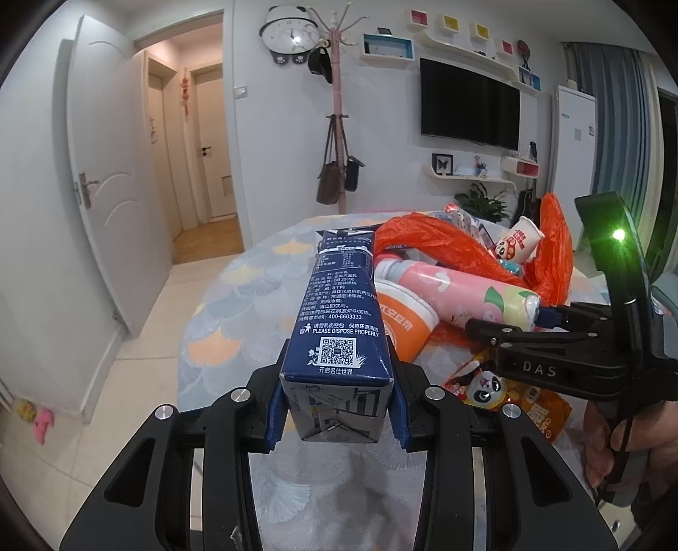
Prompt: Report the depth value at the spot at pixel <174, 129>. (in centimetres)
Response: approximately 216.2 cm

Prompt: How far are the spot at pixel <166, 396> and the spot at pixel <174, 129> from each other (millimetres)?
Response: approximately 2797 mm

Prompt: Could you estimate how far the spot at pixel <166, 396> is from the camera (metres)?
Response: approximately 0.929 m

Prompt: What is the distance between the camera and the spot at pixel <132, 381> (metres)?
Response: approximately 0.959 m

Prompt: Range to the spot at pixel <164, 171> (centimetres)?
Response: approximately 221.0 cm

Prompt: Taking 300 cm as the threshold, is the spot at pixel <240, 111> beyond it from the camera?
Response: no

